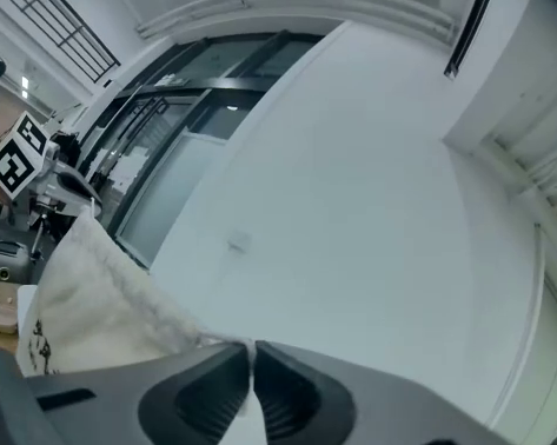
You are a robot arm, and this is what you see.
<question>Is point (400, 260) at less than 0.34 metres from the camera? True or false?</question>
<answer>false</answer>
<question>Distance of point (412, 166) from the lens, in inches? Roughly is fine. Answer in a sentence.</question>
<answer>The camera sees point (412, 166) at a depth of 34 inches.</answer>
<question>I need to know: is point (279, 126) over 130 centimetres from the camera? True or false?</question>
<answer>false</answer>
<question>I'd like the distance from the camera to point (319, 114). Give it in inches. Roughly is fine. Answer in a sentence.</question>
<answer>The range from the camera to point (319, 114) is 41 inches.</answer>
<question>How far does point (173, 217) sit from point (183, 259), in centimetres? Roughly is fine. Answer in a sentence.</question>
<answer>A straight line from point (183, 259) to point (173, 217) would be 66 centimetres long.</answer>
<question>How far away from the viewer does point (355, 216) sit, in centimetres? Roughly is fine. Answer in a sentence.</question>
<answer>The z-distance from the camera to point (355, 216) is 80 centimetres.</answer>
